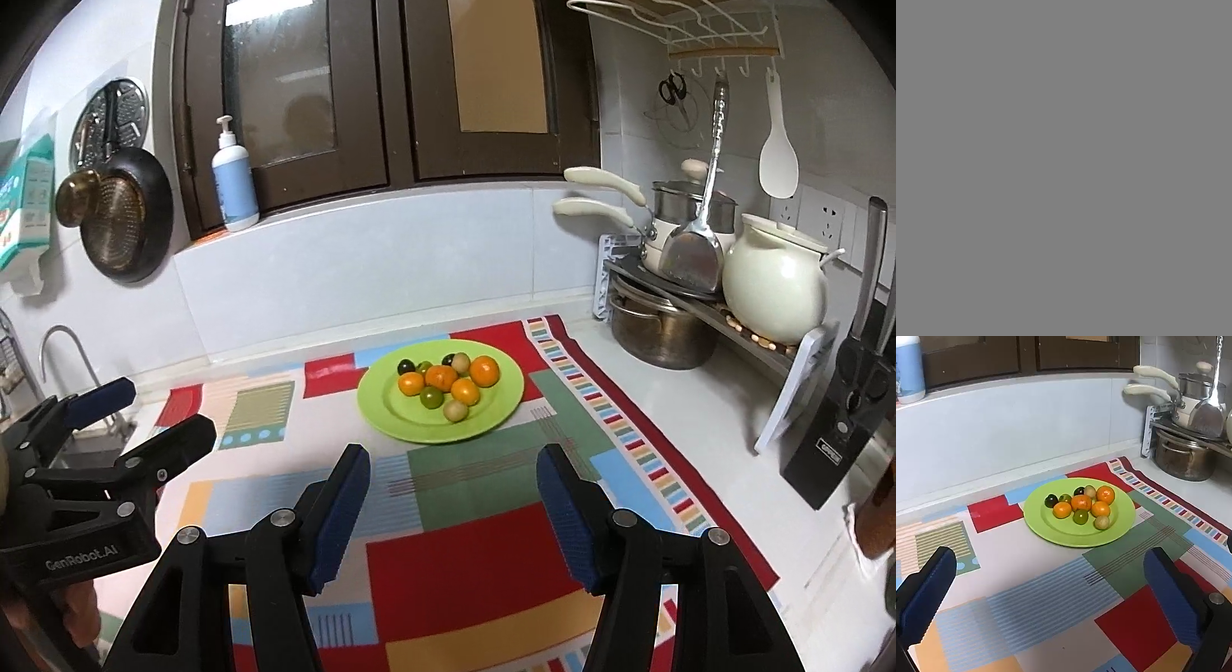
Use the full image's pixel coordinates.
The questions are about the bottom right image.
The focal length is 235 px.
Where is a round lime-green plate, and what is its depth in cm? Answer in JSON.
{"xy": [1114, 529], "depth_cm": 40.5}
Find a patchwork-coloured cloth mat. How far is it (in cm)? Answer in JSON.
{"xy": [1037, 609], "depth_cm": 28.8}
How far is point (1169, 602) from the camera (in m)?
0.077
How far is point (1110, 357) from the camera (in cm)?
57.9
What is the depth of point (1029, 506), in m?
0.465
